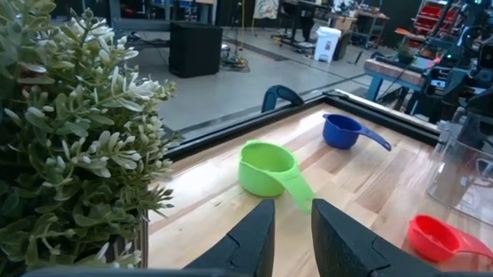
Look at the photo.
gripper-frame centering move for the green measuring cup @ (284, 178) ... right by 0.007 m / down by 0.088 m
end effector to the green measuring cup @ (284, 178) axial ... 0.241 m
